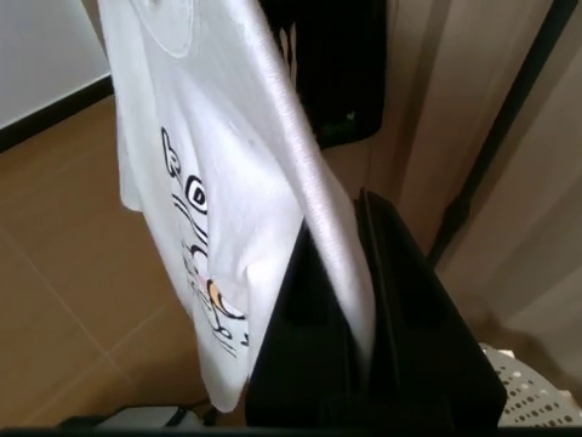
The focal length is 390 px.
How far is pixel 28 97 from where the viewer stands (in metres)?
1.704

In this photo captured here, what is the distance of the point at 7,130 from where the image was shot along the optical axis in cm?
170.3

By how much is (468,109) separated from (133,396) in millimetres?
1170

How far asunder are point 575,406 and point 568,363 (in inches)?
6.17

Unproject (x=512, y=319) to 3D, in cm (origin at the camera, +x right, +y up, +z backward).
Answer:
(58.6, -26.9, -98.2)

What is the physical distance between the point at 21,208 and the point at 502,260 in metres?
1.678

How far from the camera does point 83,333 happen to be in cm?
127.5

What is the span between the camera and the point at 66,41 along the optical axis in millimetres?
1678

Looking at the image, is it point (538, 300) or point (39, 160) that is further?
point (39, 160)

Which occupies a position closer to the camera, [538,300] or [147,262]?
[538,300]

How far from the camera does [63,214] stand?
154.7 centimetres

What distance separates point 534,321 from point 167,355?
1.053 meters

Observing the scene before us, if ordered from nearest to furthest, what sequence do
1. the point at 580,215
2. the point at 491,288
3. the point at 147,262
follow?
1. the point at 580,215
2. the point at 491,288
3. the point at 147,262

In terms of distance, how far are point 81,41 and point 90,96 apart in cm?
25.5

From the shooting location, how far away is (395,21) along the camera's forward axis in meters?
0.712

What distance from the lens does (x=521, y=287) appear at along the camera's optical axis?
0.892 m

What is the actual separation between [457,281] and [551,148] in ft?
1.700

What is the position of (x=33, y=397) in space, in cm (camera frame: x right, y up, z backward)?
(-73.9, -51.6, -115.9)

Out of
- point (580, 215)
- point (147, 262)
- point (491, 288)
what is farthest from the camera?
point (147, 262)

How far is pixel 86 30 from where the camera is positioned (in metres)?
1.702

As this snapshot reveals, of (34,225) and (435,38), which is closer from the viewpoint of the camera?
(435,38)

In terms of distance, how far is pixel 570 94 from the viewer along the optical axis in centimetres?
55.5

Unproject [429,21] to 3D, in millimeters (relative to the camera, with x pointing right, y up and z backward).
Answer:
(247, 349, -672)
